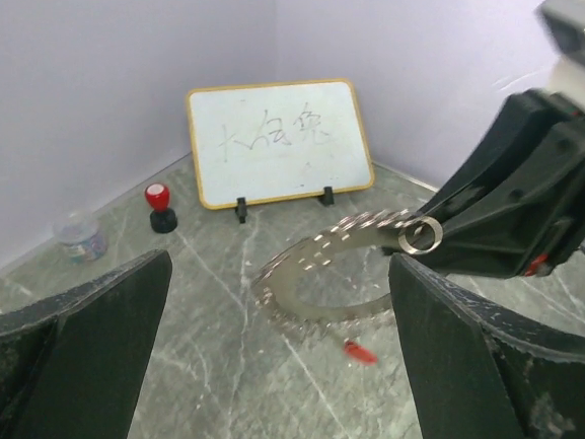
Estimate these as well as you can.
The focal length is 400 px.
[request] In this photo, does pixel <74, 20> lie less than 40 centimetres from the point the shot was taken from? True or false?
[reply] False.
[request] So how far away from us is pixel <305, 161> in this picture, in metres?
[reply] ~0.675 metres.
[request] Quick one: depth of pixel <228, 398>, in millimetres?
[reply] ~444 millimetres.
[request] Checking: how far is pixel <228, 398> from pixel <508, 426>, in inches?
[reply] ~16.7 inches.
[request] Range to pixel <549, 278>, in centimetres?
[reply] ~58.7 centimetres.
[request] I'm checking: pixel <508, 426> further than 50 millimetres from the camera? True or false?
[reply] True.
